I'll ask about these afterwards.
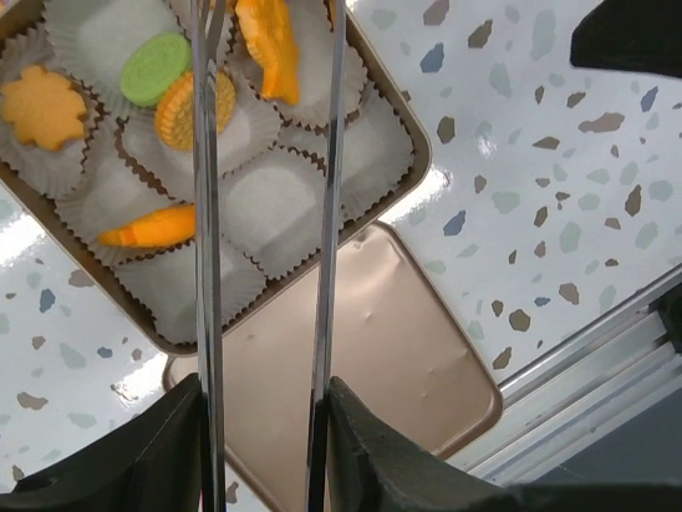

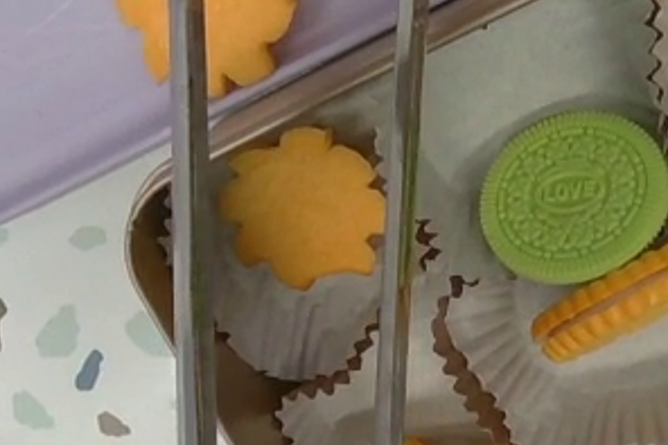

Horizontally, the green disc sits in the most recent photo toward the right.
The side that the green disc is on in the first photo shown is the left.
